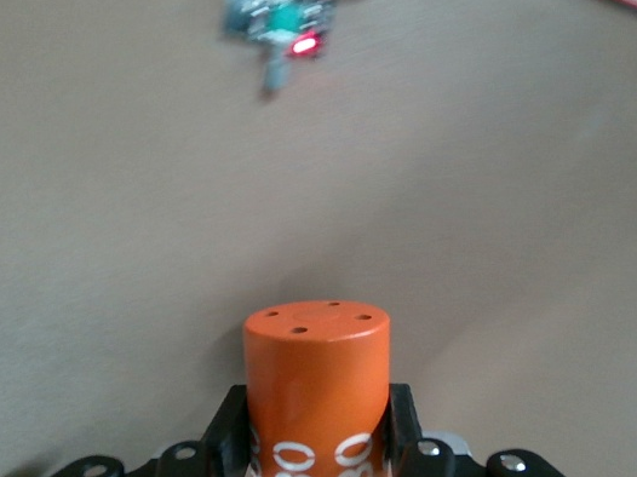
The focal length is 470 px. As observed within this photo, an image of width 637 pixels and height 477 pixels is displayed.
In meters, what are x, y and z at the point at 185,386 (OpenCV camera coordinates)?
(-0.048, 0.054, 0.176)

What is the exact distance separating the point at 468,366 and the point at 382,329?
0.079 m

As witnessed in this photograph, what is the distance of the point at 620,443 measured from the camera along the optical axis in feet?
0.682

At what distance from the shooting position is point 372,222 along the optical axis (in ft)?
0.591

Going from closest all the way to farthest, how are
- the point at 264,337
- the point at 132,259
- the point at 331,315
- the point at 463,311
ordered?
the point at 264,337 < the point at 331,315 < the point at 132,259 < the point at 463,311

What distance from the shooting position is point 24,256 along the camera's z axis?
0.536ft

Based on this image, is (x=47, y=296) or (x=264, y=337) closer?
(x=264, y=337)

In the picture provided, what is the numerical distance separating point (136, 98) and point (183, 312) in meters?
0.077

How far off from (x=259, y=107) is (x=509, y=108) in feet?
0.326

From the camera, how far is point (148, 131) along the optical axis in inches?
6.50

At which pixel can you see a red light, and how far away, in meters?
(305,45), 0.165 meters

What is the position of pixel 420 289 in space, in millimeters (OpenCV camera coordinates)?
(41, 21, 186)

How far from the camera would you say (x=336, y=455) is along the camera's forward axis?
125mm

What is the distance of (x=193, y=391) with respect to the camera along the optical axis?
0.578ft

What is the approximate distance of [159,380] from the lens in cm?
17.4

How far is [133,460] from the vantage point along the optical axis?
17.6 centimetres

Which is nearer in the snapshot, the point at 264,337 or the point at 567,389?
the point at 264,337

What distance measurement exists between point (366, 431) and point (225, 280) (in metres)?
0.075
